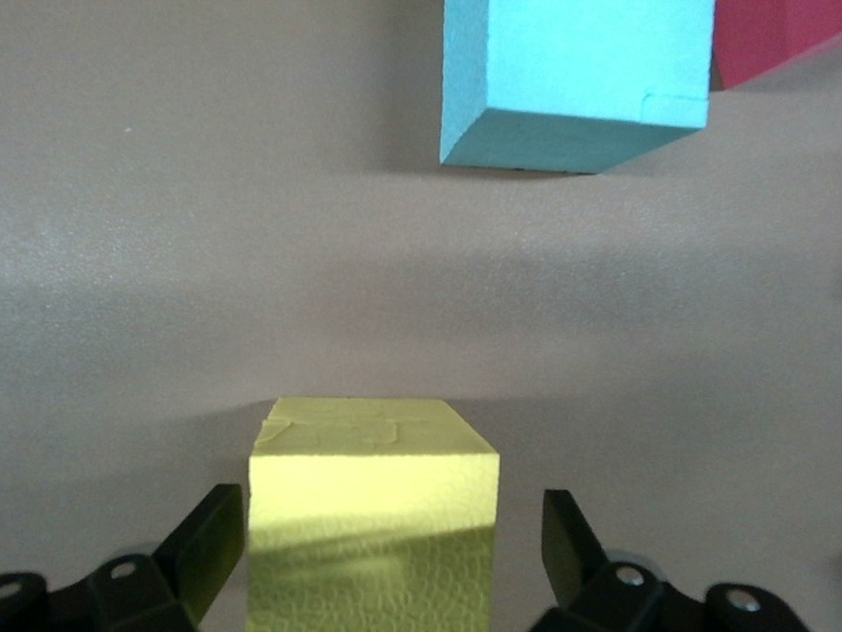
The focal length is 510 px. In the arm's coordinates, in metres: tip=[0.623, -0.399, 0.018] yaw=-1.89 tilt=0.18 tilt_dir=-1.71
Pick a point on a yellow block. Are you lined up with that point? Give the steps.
Yellow block: pixel (374, 515)
Going straight down, the gripper lands at: (393, 514)
Gap right in the image ≈ -0.008 m
Gap up in the image ≈ 0.018 m
Image right, in the arm's axes = (cos(yaw), sin(yaw)) = (cos(-1.89), sin(-1.89)) = (-0.314, -0.949)
Image up, in the arm's axes = (-sin(yaw), cos(yaw)) = (0.949, -0.314)
Move = gap right · image right + gap up · image up = -0.008 · (-0.314, -0.949) + 0.018 · (0.949, -0.314) = (0.020, 0.002) m
New position = tip + move = (0.623, -0.399) + (0.020, 0.002) = (0.643, -0.397) m
Length of the move = √(0.020² + 0.002²) = 0.02010 m
Lined up (within 0.02 m)? 0.02010 ≥ 0.02, so no
